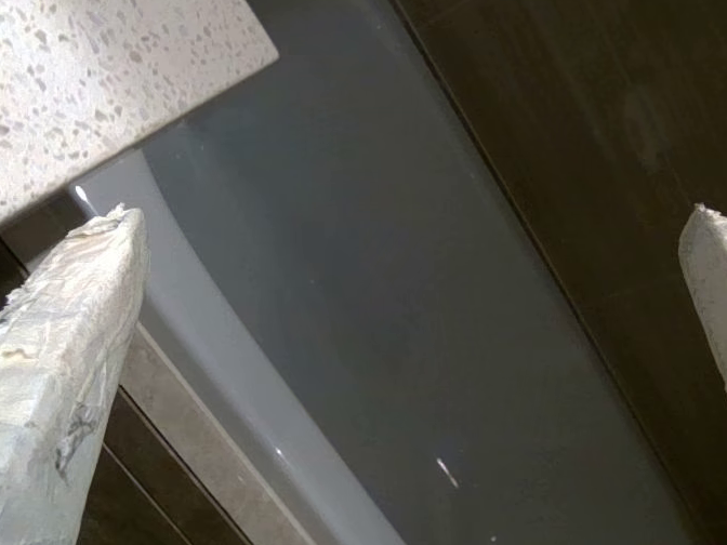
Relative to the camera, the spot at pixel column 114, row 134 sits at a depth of 22 centimetres.
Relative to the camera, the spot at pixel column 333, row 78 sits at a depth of 96 centimetres.
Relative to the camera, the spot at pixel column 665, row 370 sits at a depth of 130 centimetres.
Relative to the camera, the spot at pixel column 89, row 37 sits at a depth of 23 centimetres.
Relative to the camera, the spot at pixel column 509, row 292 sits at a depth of 118 centimetres.
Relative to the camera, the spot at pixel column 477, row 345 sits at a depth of 110 centimetres.
